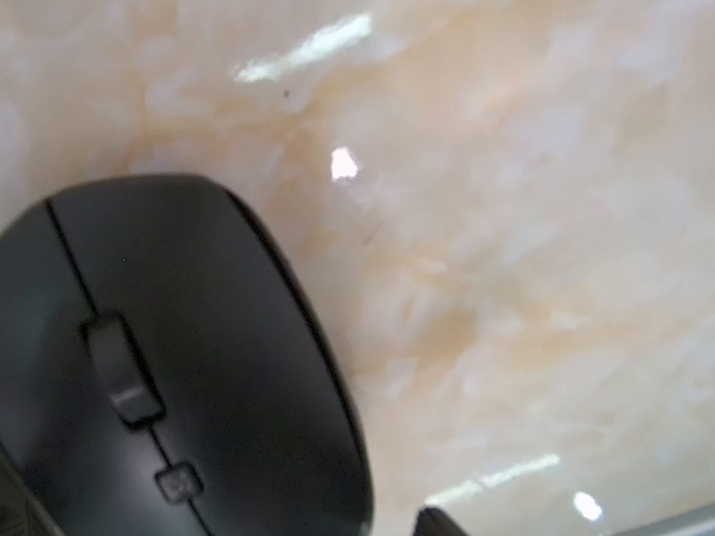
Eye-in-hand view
What's the distance from my viewpoint to the spot at [583, 290]? Round it.
5 in.
what is distance of the spot at [479, 510] to the camera
[A] 6 in
[B] 4 in
[C] 9 in
[A] 6 in
How far off is the spot at [479, 510] from the spot at [595, 386]?
[A] 1 in
[B] 2 in
[B] 2 in
What's the distance from my viewpoint to the spot at [595, 386]?
[A] 6 in
[B] 18 in
[C] 34 in
[D] 10 in
[A] 6 in
Looking at this photo, is the spot at [559, 437] farther from the camera than the spot at [72, 279]?
[A] No
[B] Yes
[B] Yes
Distance from the spot at [516, 460] to the spot at [583, 290]?
[A] 2 in
[B] 4 in
[A] 2 in
How far off is the spot at [615, 241] from the spot at [72, 279]? Round it.
4 in.
